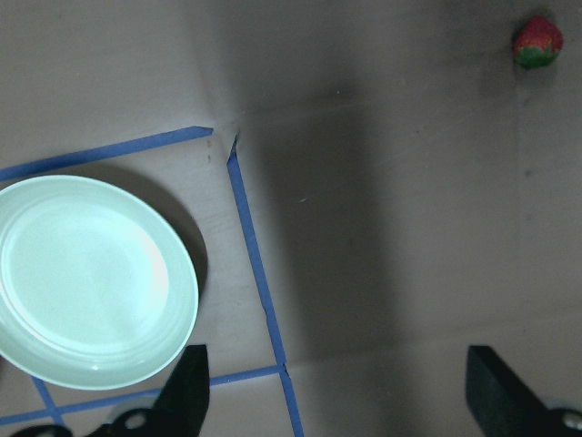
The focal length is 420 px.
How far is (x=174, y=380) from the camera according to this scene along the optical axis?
12.3 centimetres

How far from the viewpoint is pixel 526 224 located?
1.226ft

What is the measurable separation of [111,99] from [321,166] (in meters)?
0.174

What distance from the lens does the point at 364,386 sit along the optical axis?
1.390ft

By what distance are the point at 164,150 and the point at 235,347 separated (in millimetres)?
195

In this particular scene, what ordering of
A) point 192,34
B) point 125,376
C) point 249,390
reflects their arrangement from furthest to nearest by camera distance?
1. point 249,390
2. point 125,376
3. point 192,34

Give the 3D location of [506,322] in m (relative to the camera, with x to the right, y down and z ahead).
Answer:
(0.204, 0.099, 0.405)

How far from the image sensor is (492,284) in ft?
1.284

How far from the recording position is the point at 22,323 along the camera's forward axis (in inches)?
14.94

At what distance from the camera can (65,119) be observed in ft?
1.089

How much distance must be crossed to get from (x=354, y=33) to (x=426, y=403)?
0.361 metres

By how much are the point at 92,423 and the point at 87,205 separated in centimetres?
23.6

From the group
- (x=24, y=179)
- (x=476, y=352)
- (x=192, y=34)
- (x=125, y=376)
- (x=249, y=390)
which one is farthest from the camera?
(x=249, y=390)

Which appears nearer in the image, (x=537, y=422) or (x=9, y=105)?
(x=537, y=422)

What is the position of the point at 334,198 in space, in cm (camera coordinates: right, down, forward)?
(3.5, -1.8, 36.0)

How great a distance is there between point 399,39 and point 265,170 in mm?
146

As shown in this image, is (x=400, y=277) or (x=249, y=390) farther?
(x=249, y=390)

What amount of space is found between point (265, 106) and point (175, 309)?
0.195m

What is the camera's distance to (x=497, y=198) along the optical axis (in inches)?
14.37

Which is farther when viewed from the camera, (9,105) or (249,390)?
(249,390)

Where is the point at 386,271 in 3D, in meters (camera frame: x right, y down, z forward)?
(0.085, 0.047, 0.384)

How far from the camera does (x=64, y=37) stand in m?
0.313

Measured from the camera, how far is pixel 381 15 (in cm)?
31.7
